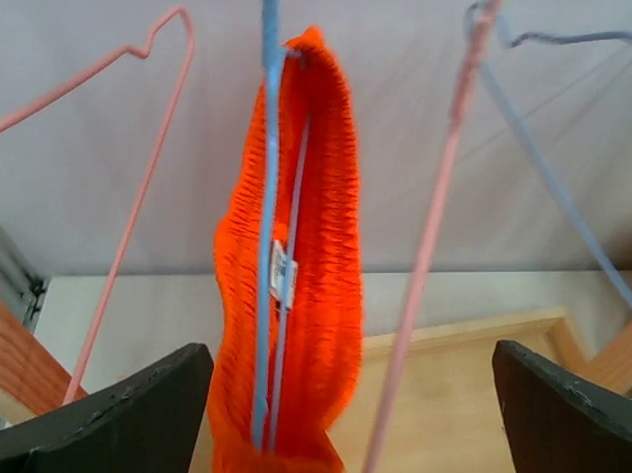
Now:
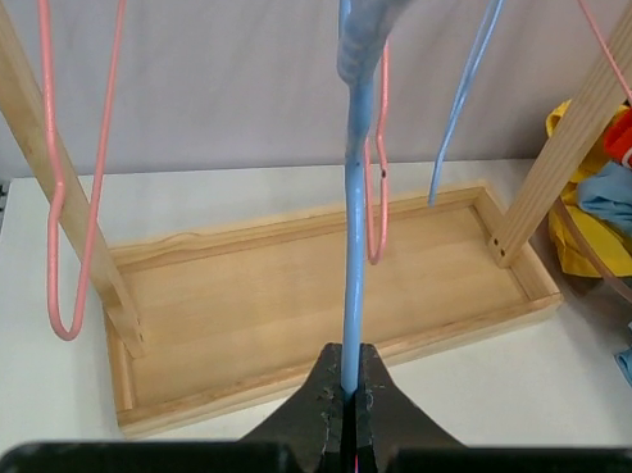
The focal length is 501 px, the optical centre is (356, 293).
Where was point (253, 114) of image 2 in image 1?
hidden
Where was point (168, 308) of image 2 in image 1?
hidden
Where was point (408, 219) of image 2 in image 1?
[473, 349]
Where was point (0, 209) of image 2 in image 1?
[38, 307]
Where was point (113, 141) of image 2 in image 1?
[154, 244]
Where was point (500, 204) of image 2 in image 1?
[583, 342]
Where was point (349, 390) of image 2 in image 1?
on the gripper
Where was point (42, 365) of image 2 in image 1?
out of view
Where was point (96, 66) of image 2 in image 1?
[136, 179]
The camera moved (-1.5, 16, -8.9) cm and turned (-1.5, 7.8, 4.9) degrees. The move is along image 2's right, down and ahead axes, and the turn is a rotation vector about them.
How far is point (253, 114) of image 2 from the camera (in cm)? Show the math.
Match in image 1: hidden, so can't triangulate
Depth by eye ≈ 71.3 cm
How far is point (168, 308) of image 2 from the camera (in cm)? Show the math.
Match in image 1: hidden, so can't triangulate
Depth by eye ≈ 62.7 cm
